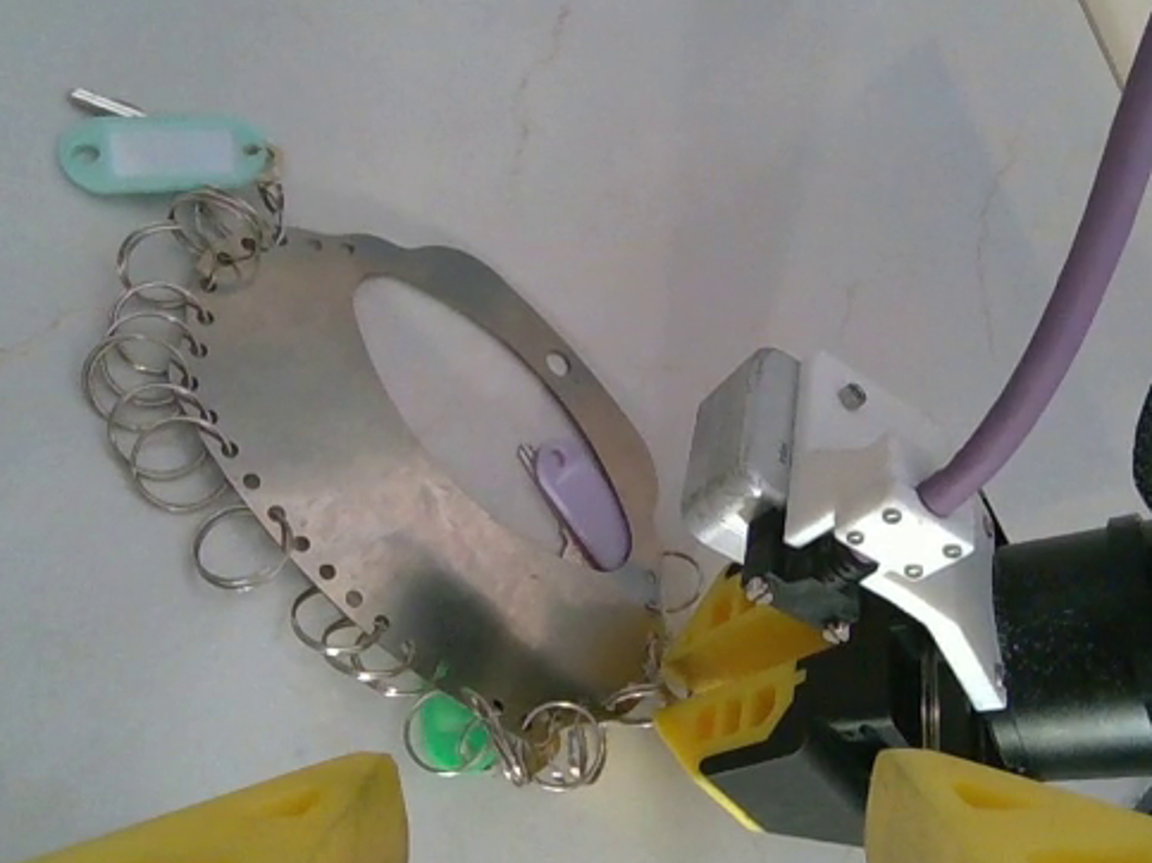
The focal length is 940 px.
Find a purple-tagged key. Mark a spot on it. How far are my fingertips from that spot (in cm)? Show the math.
Where the fingertips would meet: pixel (637, 798), depth ≈ 9.4 cm
Purple-tagged key: pixel (578, 504), depth ≈ 29.3 cm
Ahead = object depth - fingertip depth = 29.3 - 9.4 = 19.9 cm
Right of the fingertips ≈ -1.5 cm
Down from the fingertips ≈ -1.8 cm
Total distance = √(ahead² + right² + down²) = √(19.9² + (-1.5)² + (-1.8)²) = 20.0 cm
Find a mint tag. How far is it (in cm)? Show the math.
Location: (153, 148)
Edge pixels: (58, 154), (270, 154)
Size in the image = 270 - 58 = 212 px
True size ≈ 5.3 cm
Depth = focal length × true size / size in the image = 940 × 5.3 / 212 = 23.5 cm
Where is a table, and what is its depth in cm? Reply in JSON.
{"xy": [812, 115], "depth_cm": 43.7}
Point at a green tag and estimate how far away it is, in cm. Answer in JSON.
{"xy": [442, 733], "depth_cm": 24.5}
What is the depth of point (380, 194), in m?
0.287
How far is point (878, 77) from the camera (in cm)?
48.2
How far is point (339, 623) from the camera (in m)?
0.240
